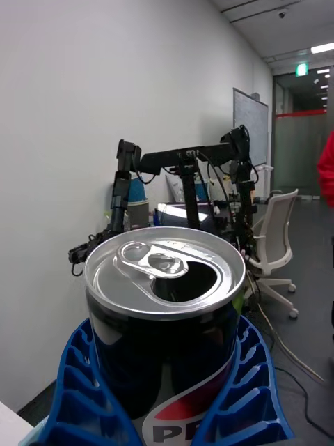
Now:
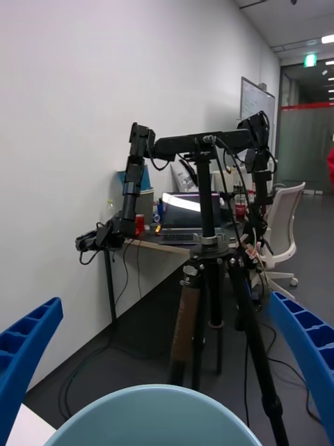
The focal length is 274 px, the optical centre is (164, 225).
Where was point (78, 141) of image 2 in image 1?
[73, 155]
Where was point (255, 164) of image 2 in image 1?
[238, 175]
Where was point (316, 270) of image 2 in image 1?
[314, 276]
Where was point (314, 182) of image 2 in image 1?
[311, 187]
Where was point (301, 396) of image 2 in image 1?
[300, 403]
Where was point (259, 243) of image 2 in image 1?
[243, 251]
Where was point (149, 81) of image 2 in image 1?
[143, 95]
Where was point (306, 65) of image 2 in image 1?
[298, 74]
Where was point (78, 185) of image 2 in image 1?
[74, 197]
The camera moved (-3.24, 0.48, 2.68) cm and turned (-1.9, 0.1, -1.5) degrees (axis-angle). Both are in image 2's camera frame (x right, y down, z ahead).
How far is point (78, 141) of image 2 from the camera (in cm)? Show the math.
Match in image 1: (73, 155)
Lens distortion: small
Corrected for the turn = (73, 155) rotated by (1.9, -0.1, 1.5) degrees = (74, 143)
Shift in x = 74 − 78 = -4 px, too small to triangulate
Estimated depth ≈ 147.7 cm
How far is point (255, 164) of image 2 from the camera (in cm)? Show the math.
Match in image 1: (238, 175)
Lens distortion: small
Corrected for the turn = (238, 175) rotated by (1.9, -0.1, 1.5) degrees = (239, 168)
Shift in x = 239 − 255 = -16 px
Pixels from centre = 239 − 164 = 75 px
Depth = (focal length × move right − pixels from centre × move ahead) / shift = (274 × (-3.24) − 75 × 2.68) / (-16) = (-887.76 − 201) / (-16) = -1088.76 / (-16) = 68.0 cm
